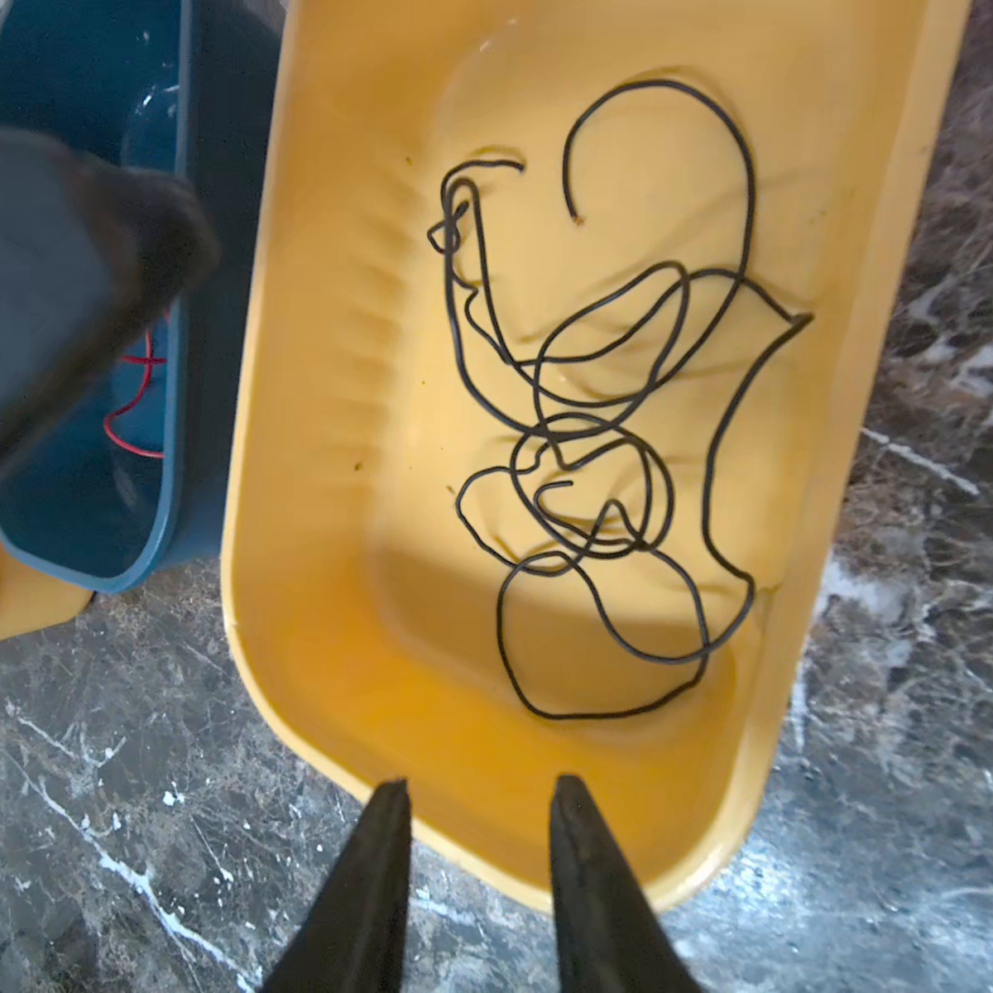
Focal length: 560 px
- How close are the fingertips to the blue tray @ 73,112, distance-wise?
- It measures 36.5 cm.
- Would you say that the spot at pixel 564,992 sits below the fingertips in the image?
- Yes.
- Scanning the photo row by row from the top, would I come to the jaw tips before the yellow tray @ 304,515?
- No.
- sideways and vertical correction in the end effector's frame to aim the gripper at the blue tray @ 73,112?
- It's 20.5 cm to the left and 12.2 cm up.
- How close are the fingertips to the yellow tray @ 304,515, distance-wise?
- It measures 12.3 cm.
